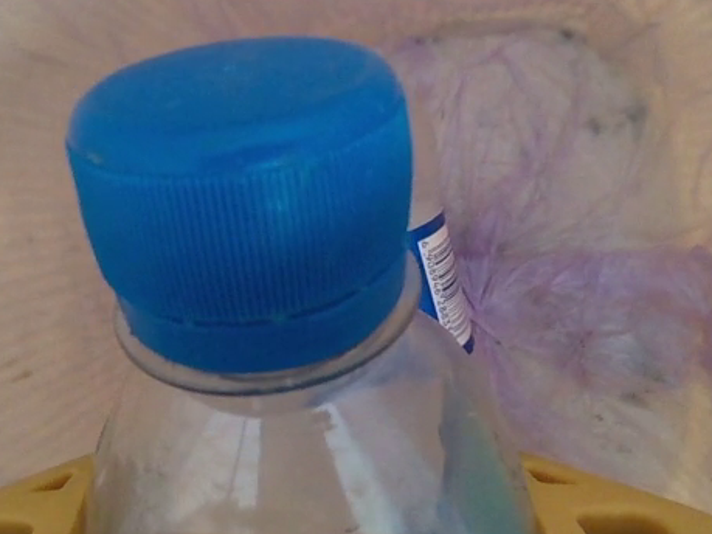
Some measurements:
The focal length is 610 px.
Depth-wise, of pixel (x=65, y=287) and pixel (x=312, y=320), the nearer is pixel (x=312, y=320).
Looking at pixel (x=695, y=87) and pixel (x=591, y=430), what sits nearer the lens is pixel (x=695, y=87).
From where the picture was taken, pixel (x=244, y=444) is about 6.4 cm away.
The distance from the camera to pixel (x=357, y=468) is 6.4 cm.
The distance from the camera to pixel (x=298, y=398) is 6.5 cm.
